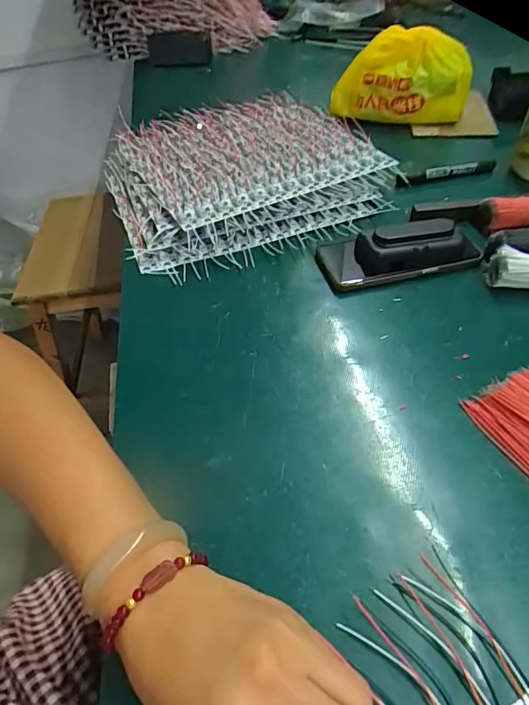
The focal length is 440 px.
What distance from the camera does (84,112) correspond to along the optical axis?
114.3cm

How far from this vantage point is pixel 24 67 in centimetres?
110.9

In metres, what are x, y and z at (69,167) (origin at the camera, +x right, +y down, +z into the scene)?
(-0.551, -0.523, 1.253)

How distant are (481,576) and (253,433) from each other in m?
0.174

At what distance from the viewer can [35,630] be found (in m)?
0.384

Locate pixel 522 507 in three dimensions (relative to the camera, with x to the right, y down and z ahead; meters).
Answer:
(0.172, 0.103, 0.295)

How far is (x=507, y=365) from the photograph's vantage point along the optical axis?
36.8 centimetres

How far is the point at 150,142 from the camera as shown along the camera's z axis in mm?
607

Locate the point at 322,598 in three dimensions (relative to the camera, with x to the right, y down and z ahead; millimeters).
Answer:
(35, 146, 264)

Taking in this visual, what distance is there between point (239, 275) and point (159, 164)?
205 mm

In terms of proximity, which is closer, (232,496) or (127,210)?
(232,496)

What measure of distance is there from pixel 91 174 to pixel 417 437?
1251 millimetres

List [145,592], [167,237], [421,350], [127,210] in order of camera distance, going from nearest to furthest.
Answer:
[145,592]
[421,350]
[167,237]
[127,210]

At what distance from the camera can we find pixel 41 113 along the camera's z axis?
1.173m

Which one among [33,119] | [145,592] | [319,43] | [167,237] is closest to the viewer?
[145,592]

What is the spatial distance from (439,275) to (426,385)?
143 millimetres

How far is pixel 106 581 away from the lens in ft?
0.738

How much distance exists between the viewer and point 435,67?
23.40 inches

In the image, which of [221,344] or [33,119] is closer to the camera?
[221,344]

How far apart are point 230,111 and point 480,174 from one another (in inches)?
14.18

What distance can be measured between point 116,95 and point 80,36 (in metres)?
0.127

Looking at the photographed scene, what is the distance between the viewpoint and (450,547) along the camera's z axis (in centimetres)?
28.1

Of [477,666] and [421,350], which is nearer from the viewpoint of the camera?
[477,666]
